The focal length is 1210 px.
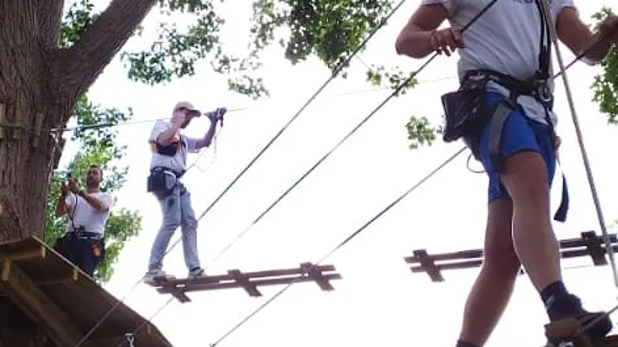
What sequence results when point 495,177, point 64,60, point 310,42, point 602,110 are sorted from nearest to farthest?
point 495,177 < point 64,60 < point 602,110 < point 310,42

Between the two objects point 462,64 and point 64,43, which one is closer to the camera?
point 462,64

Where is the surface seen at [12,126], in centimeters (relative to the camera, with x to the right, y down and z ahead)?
(-178, -28, 717)

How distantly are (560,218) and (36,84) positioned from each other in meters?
4.68

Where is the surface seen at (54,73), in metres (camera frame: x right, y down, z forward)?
(-1.62, -0.64, 7.63)

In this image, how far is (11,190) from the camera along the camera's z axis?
23.1 feet

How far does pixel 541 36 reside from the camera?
3679 millimetres

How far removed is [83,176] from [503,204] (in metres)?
13.5

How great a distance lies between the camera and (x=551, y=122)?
11.7 feet

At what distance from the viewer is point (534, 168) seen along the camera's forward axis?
11.0ft

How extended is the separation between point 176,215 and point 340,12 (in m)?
4.56

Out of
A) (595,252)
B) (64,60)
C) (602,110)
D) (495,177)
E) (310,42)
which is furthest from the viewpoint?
(310,42)

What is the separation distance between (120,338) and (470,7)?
13.6ft

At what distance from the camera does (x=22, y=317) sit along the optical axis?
673 centimetres

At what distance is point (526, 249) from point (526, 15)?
801mm

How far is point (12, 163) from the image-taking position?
7.14 metres

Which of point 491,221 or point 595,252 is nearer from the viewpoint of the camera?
point 491,221

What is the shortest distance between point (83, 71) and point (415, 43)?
458 centimetres

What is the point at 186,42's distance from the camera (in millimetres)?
13629

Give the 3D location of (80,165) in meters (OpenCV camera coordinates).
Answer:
(-3.16, -0.11, 16.58)

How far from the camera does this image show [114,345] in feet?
23.9

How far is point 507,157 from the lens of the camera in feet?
11.1

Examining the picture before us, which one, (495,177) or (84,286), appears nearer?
(495,177)
